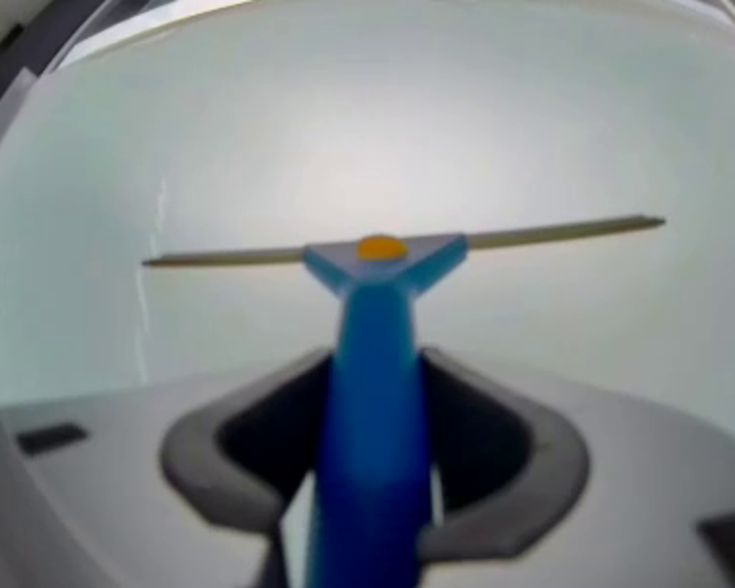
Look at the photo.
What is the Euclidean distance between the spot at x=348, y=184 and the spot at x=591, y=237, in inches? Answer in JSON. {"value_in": 6.4}
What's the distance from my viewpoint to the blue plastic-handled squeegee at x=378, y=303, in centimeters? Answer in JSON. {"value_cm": 11.0}
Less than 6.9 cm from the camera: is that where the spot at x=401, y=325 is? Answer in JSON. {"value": false}
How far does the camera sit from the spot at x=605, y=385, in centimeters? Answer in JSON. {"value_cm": 14.5}
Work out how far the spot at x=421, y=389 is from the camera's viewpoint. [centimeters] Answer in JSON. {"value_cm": 10.0}
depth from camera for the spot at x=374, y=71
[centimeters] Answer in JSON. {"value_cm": 19.9}
